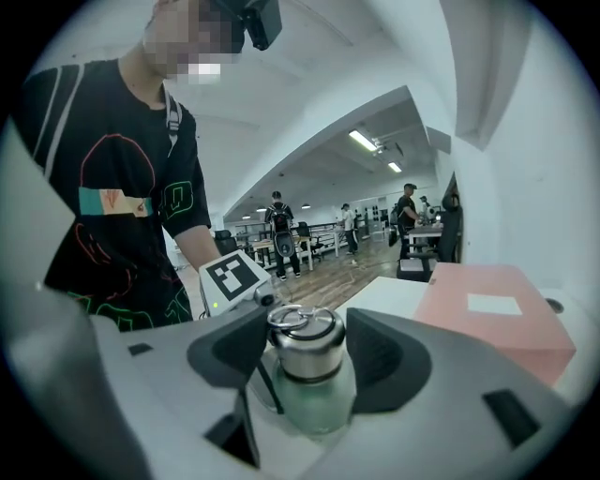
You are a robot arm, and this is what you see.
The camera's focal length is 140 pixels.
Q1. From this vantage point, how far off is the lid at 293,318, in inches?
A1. 3.6

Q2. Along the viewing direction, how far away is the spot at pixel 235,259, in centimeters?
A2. 18.4

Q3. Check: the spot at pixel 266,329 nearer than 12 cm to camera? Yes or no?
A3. yes

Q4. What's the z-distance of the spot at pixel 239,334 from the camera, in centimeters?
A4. 6.2

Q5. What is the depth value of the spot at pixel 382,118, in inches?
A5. 85.2

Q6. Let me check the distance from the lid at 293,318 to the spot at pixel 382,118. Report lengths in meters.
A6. 3.626

